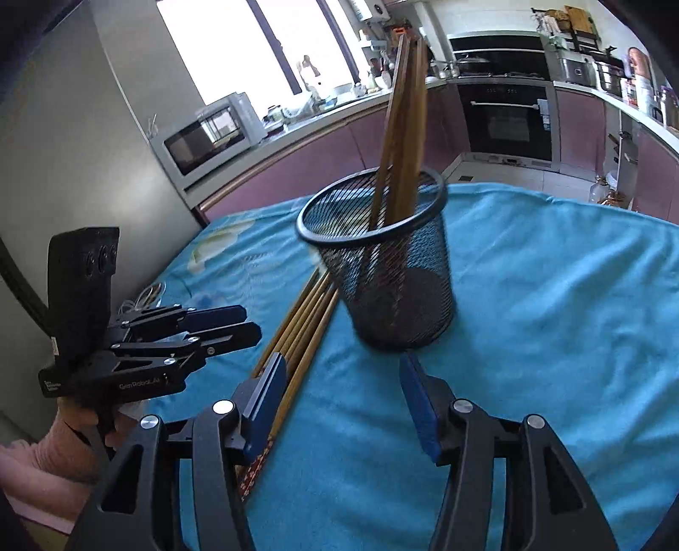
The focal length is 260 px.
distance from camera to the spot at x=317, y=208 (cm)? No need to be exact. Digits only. 17
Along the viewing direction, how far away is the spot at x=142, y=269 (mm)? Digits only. 482
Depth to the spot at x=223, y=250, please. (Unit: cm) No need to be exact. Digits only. 41
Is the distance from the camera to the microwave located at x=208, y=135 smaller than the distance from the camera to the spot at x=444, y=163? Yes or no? yes
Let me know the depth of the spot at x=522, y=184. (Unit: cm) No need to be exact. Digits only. 146
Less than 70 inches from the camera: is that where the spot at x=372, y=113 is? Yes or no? yes
